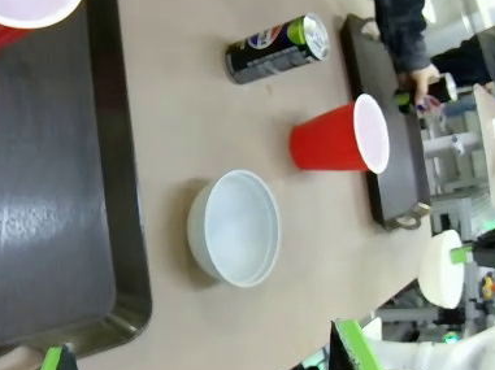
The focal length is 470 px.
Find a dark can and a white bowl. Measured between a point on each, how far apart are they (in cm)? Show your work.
Dark can: at (294, 43), depth ~ 46.2 cm
White bowl: at (234, 227), depth ~ 48.8 cm
Difference across the image ~ 19.9 cm
Depth difference = 48.8 - 46.2 = 2.6 cm
Straight-line distance = sqrt(difference across the image**2 + depth difference**2) = sqrt(19.9**2 + 2.6**2) = 20.1 cm
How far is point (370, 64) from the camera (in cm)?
84.8
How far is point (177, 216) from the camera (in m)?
0.451
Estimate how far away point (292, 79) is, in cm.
63.6
